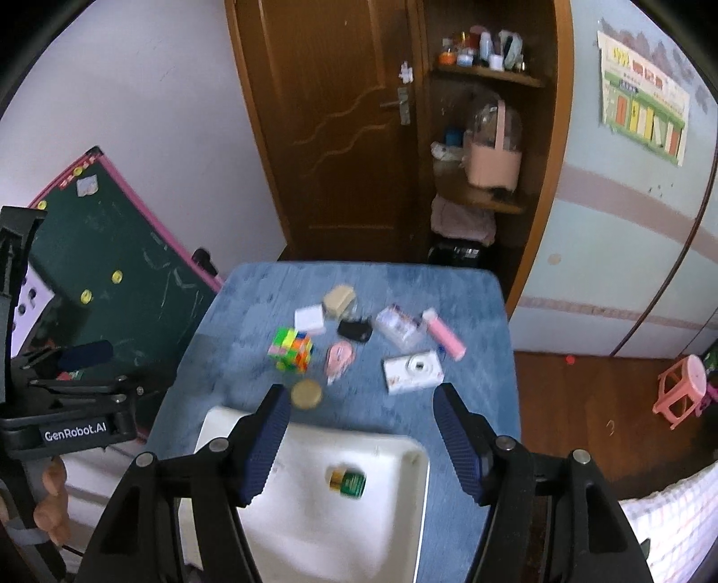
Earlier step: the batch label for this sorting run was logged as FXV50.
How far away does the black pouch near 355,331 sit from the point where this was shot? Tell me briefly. 0.494 metres from the camera.
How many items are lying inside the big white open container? There is one item inside it.
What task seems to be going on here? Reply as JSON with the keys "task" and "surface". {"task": "moving small items between the table and a white container", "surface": "blue-covered table"}
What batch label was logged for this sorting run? FXV50
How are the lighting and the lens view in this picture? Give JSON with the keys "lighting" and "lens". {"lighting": "indoor, moderately lit with darker areas near the door and shelves", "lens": "wide-angle with dark curved corners"}
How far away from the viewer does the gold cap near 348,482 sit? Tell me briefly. 0.311 metres from the camera.
